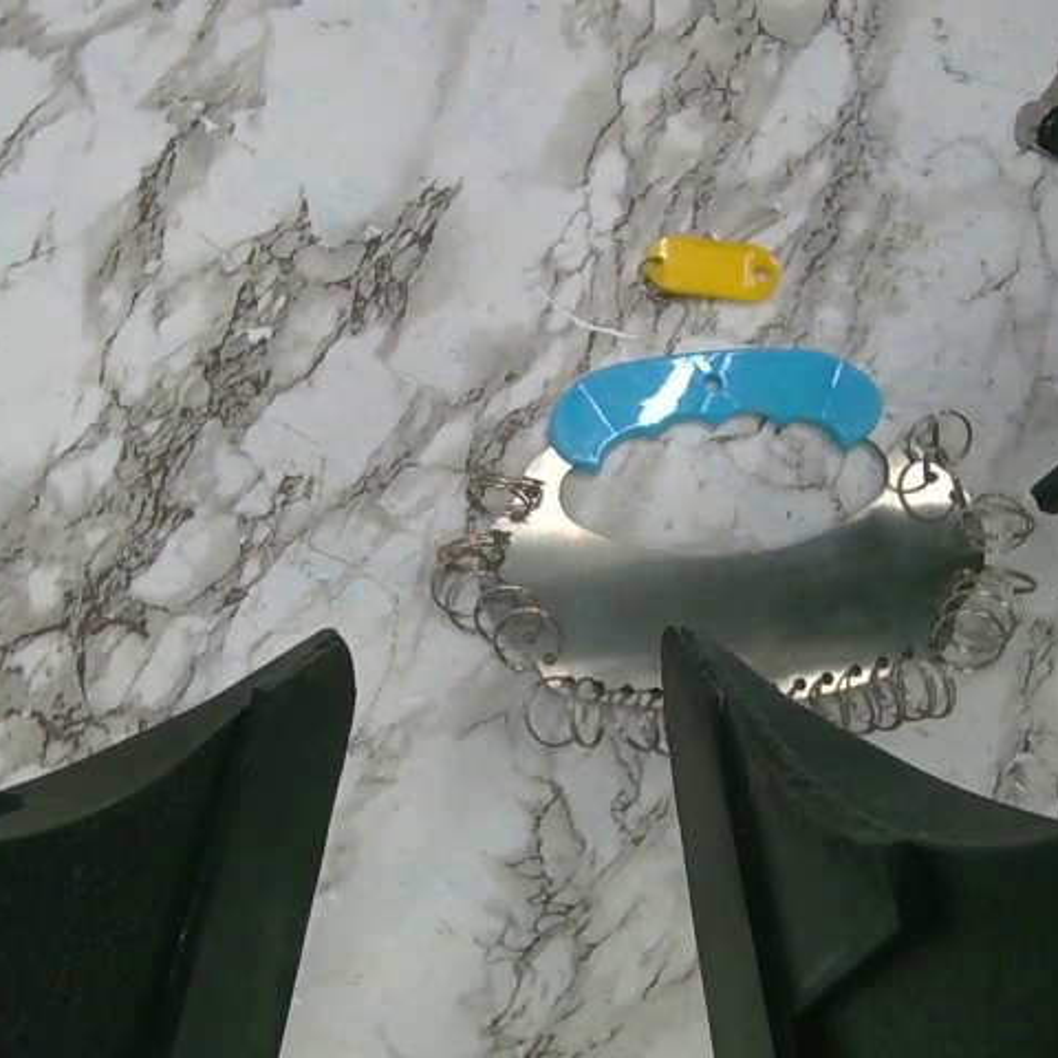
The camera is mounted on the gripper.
**Question:** With the camera at the origin and axes x forward, y left, z up, what are the coordinates of the small yellow key in cm?
**Answer:** (30.9, -5.3, 9.8)

**Question:** Where in 3D space is the marble, relative to the camera? Use the camera axes x forward, y left, z up and give the answer in cm.
**Answer:** (30.8, 12.1, 9.5)

